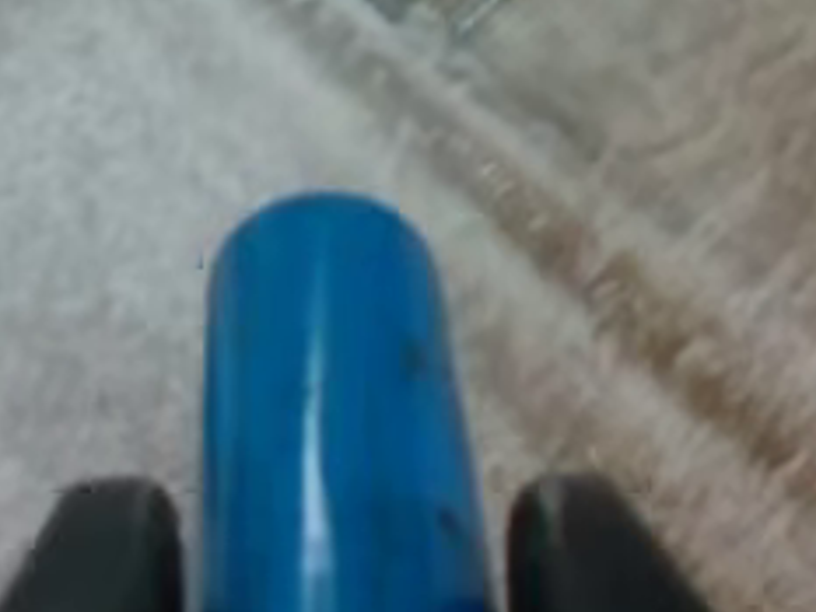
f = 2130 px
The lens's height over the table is 0.34 metres.
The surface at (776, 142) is 0.00 metres above the table.
